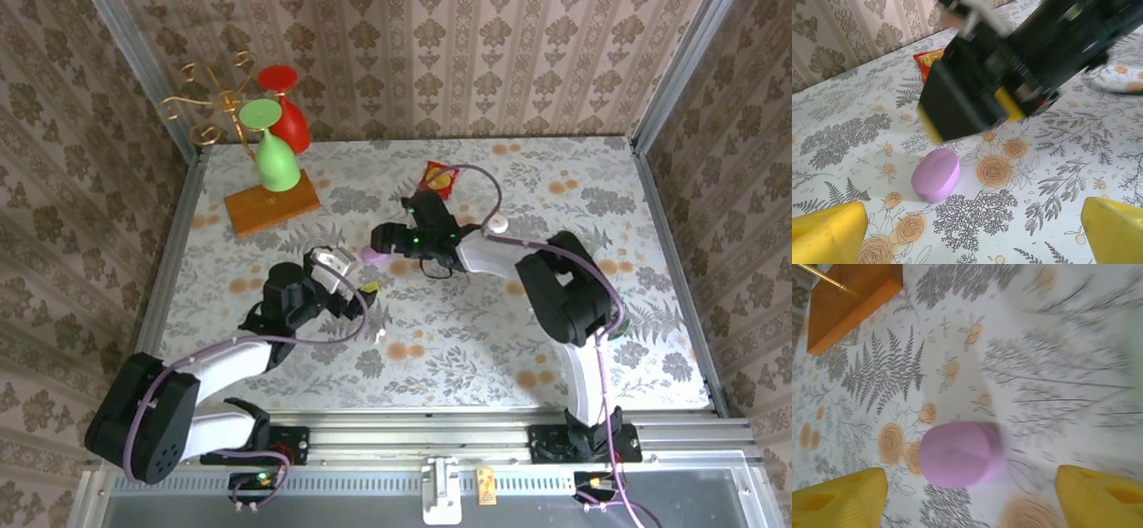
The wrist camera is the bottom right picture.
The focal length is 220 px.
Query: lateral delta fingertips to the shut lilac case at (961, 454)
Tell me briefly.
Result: Roughly 0.2 inches left.
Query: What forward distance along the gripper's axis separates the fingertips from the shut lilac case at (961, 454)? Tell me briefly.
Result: 1.3 inches ahead.
